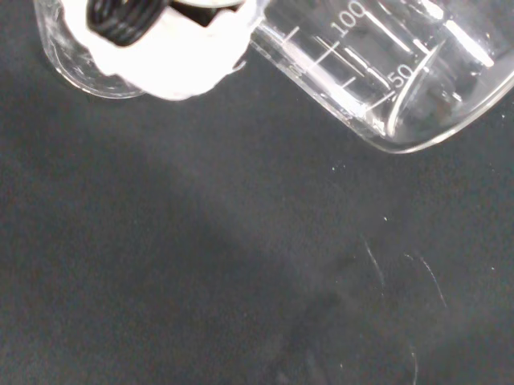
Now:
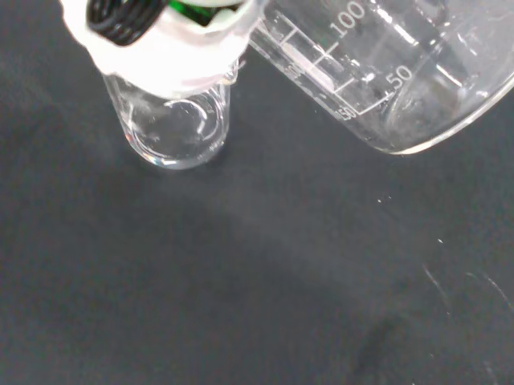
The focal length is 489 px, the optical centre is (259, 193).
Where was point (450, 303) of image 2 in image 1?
[386, 284]
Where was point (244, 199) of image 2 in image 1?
[186, 147]
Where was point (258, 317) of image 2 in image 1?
[189, 286]
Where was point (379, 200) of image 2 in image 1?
[333, 169]
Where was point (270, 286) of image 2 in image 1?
[206, 252]
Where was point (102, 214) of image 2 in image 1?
[3, 142]
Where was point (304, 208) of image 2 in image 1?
[254, 166]
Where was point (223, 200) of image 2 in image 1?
[162, 144]
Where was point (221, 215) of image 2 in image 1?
[157, 163]
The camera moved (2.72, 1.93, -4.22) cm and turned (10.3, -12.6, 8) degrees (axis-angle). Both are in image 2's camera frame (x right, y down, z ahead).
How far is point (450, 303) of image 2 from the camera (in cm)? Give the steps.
Match in image 1: (386, 284)
Lens distortion: small
With the camera's turn undone = (386, 284) rotated by (-10.3, 12.6, -8) degrees = (540, 363)
Parallax in x = 540 − 450 = 90 px
Pixels from centre = 540 − 259 = 281 px
Depth = (focal length × move right − pixels from centre × move ahead) / parallax = (489 × 2.72 − 281 × (-4.22)) / 90 = (1330.08 − (-1185.82)) / 90 = 2515.9 / 90 = 28.0 cm
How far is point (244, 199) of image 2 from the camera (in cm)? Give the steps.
Match in image 1: (186, 147)
Lens distortion: small
With the camera's turn undone = (186, 147) rotated by (-10.3, 12.6, -8) degrees = (295, 238)
Parallax in x = 295 − 244 = 51 px
Pixels from centre = 295 − 259 = 36 px
Depth = (focal length × move right − pixels from centre × move ahead) / parallax = (489 × 2.72 − 36 × (-4.22)) / 51 = (1330.08 − (-151.92)) / 51 = 1482 / 51 = 29.1 cm
